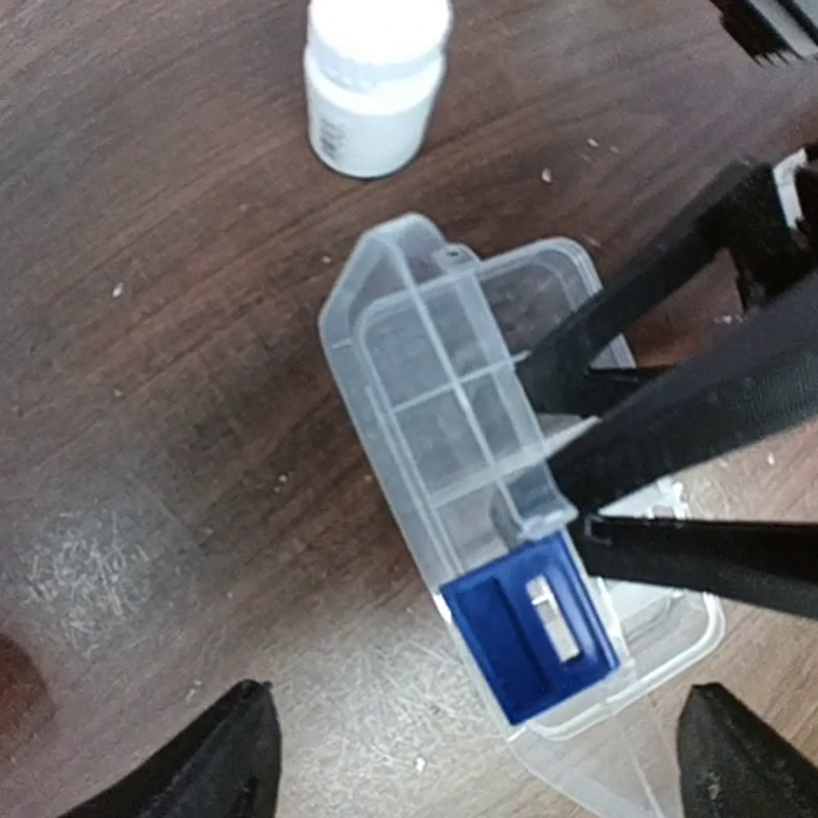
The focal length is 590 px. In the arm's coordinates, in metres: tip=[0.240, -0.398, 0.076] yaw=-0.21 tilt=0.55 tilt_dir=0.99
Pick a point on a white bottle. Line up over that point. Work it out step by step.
White bottle: pixel (374, 62)
Spot straight below the gripper: (428, 625)
Offset right in the image ≈ -0.021 m
Offset up in the image ≈ 0.125 m
Image right, in the arm's axes = (cos(yaw), sin(yaw)) = (cos(-0.21), sin(-0.21)) = (0.978, -0.208)
Image up, in the arm's axes = (-sin(yaw), cos(yaw)) = (0.208, 0.978)
Move = offset right · image right + offset up · image up = -0.021 · (0.978, -0.208) + 0.125 · (0.208, 0.978) = (0.005, 0.127) m
Target = tip + move = (0.240, -0.398) + (0.005, 0.127) = (0.245, -0.271) m
Distance to move = √(0.005² + 0.127²) = 0.127 m
Lined up to begin with (within 0.02 m)? 0.127 ≥ 0.02, so no
